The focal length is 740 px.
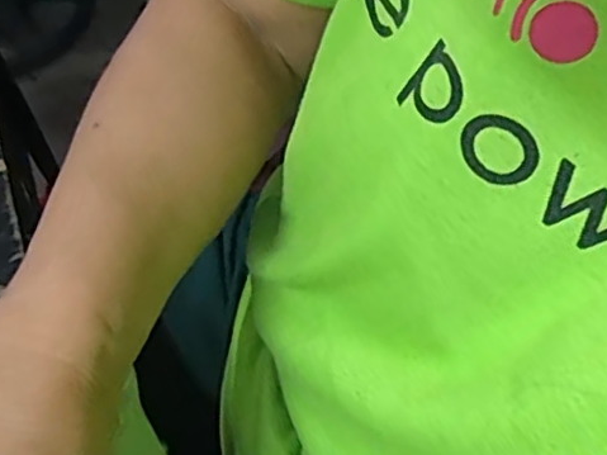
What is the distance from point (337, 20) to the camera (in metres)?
0.247

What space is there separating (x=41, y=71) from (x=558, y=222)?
144.3cm

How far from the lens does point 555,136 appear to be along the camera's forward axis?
196 millimetres

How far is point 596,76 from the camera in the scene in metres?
0.187

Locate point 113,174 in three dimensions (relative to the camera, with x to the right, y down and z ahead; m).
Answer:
(-0.073, -0.020, 0.275)

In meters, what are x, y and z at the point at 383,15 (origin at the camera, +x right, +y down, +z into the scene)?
(0.023, -0.065, 0.228)

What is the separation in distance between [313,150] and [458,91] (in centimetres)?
7.8

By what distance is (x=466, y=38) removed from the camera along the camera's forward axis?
0.647ft

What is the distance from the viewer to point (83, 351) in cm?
23.0

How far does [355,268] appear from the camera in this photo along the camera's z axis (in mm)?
252

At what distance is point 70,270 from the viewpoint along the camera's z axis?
244 mm

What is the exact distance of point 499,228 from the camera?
0.210 metres

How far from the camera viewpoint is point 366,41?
0.233 m

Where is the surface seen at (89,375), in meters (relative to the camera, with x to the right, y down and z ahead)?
(-0.067, 0.046, 0.228)

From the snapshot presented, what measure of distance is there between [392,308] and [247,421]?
0.426 ft
